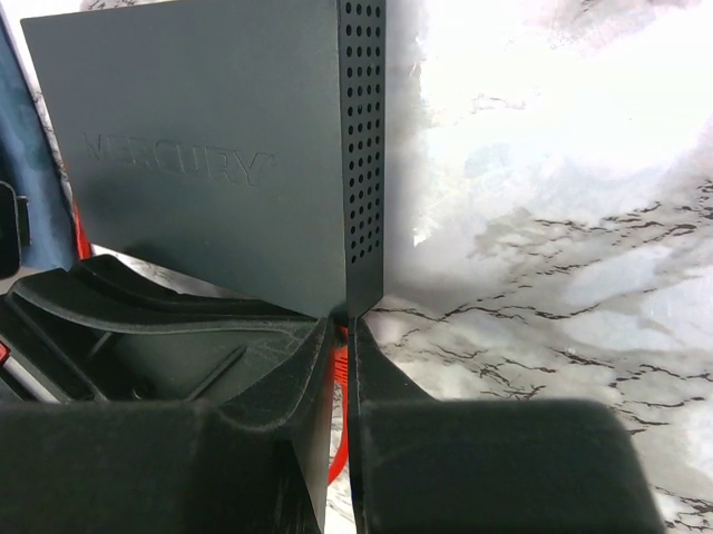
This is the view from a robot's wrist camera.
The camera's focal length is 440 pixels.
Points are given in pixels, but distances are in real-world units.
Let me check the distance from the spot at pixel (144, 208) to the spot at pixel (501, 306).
146mm
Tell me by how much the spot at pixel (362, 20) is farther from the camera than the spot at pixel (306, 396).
31mm
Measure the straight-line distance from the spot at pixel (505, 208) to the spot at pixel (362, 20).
65mm
